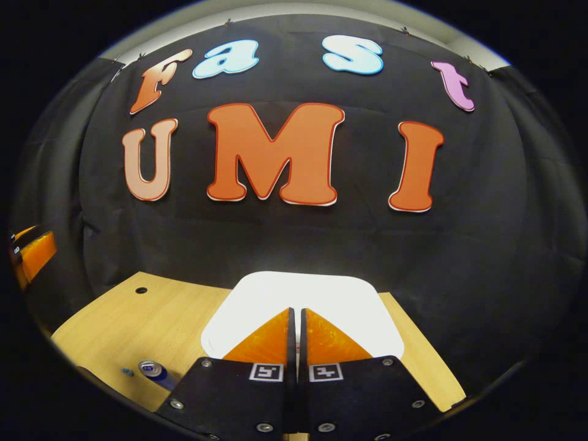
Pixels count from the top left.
> Let me know the depth of the point at (x=178, y=346). A rough figure will do.
Maybe 35cm.
> I need to know which is nearer the camera, the point at (x=168, y=353) or the point at (x=149, y=258).
The point at (x=168, y=353) is closer.
> Guess how far the point at (x=272, y=211) is from the lens. A rough figure will do.
Roughly 55cm from the viewpoint.
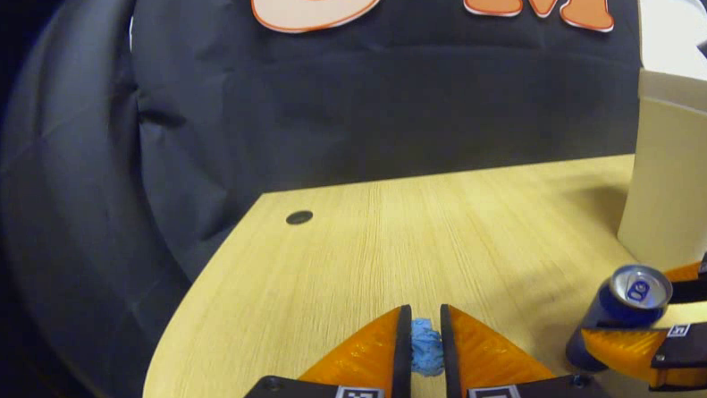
> Let me know the depth of the point at (x=548, y=162). A rough figure will do.
Maybe 56cm.
> I need to know which is nearer the camera, the small blue crumpled paper ball @ (x=427, y=347) or the point at (x=188, y=199).
The small blue crumpled paper ball @ (x=427, y=347) is closer.
> Guess how far the point at (x=352, y=105) is from the lens. A rough figure will do.
Roughly 51cm from the viewpoint.
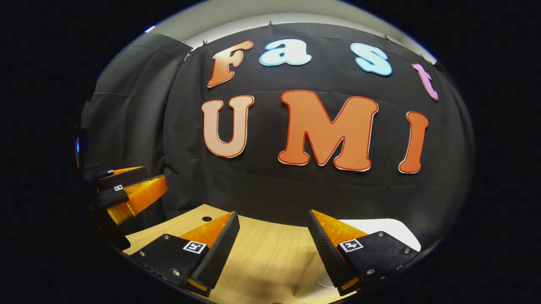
> Let me know the depth of the wooden table @ (x=262, y=253). A rough figure will do.
Maybe 41cm.
> I need to know which is nearer the camera, the point at (x=178, y=234) or the point at (x=211, y=250).
The point at (x=211, y=250) is closer.
> Guess how far the point at (x=287, y=71) is from the lens. A rough figure will do.
Roughly 44cm from the viewpoint.
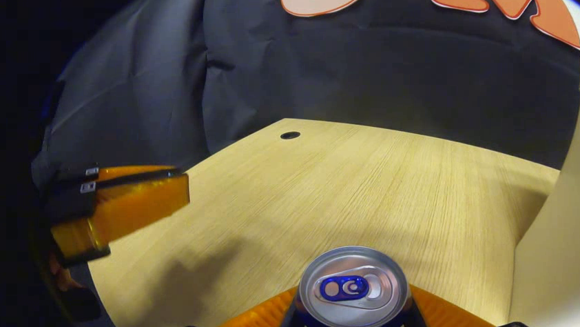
> Let me know the depth of the blue pop can @ (x=353, y=292). A rough figure will do.
Maybe 9cm.
> I need to know which is nearer the camera, the point at (x=361, y=283) or the point at (x=461, y=179).
The point at (x=361, y=283) is closer.
> Guess how far the point at (x=200, y=206) is from the lens. A rough figure will do.
Roughly 39cm from the viewpoint.
